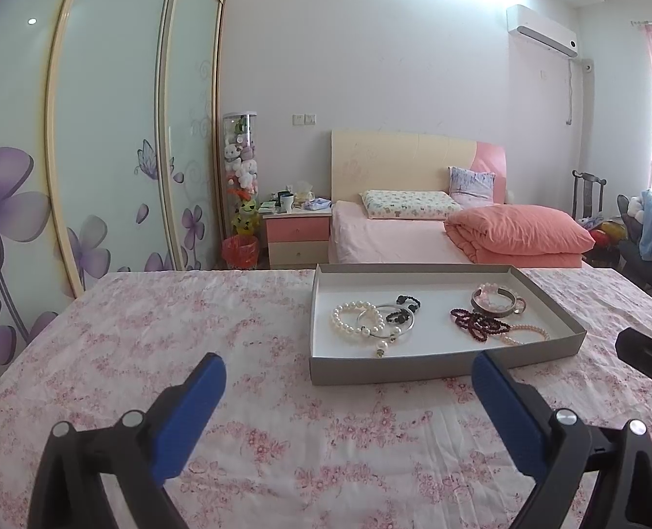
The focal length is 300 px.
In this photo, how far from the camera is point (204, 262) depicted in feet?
6.382

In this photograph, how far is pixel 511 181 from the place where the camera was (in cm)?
227.4

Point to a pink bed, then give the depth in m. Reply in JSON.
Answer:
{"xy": [414, 243], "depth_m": 1.488}

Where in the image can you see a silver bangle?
(399, 331)

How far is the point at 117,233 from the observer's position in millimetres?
1005

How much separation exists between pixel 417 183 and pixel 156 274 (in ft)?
6.846

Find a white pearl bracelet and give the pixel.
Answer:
(346, 318)

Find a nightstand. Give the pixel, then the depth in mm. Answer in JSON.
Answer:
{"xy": [294, 237], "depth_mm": 2051}

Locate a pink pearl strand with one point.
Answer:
(525, 334)

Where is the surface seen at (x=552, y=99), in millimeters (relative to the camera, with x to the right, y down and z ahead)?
(2142, -1639, 1937)

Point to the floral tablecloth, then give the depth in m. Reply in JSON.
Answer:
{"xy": [254, 417], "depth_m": 0.228}

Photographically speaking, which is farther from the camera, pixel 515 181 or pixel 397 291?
pixel 515 181

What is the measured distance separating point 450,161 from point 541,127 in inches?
44.97

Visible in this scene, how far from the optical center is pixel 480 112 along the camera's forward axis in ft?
6.701

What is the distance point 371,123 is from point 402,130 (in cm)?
25.2

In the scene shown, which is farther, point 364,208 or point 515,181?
point 515,181

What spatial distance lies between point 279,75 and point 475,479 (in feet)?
7.967

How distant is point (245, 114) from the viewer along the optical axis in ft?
6.161

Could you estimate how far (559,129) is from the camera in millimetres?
2051

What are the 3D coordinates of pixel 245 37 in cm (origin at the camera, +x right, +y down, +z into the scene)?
(-66.5, -176.0, 177.0)

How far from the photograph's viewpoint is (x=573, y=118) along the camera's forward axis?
1990mm

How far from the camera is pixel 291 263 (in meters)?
2.124

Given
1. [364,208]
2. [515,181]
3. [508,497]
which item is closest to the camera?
[508,497]
